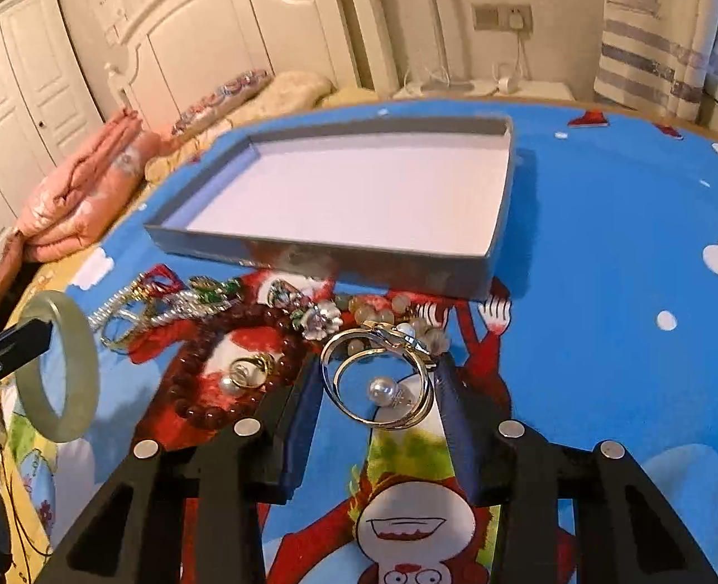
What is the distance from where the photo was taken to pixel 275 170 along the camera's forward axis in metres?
0.333

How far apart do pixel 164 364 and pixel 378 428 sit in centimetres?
14.7

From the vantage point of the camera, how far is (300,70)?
1.010m

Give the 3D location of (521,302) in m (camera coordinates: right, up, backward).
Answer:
(0.082, -0.006, -0.161)

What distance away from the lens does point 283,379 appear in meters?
0.163

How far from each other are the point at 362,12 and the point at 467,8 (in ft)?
1.007

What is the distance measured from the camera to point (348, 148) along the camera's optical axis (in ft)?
1.050

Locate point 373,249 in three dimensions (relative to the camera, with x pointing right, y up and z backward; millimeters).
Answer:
(7, 21, -166)

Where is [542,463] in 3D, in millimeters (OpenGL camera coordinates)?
(39, -38, -60)

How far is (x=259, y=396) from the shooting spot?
15.5 cm

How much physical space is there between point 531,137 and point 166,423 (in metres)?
0.360

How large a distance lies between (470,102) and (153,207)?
39.9cm

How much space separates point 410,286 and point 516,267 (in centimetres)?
6.1

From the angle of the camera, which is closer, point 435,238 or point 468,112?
point 435,238

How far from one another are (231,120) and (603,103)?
94.5 centimetres

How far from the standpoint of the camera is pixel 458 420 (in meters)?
0.085

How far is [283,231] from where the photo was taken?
0.252 metres

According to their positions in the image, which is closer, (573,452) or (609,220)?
(573,452)

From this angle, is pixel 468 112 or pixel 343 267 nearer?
pixel 343 267

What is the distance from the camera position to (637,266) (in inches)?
5.94

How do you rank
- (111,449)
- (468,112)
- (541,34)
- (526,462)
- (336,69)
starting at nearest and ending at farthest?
(526,462)
(111,449)
(468,112)
(541,34)
(336,69)

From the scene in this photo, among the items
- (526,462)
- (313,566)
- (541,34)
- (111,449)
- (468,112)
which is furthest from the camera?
(541,34)

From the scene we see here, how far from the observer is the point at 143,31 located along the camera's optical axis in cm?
99.3
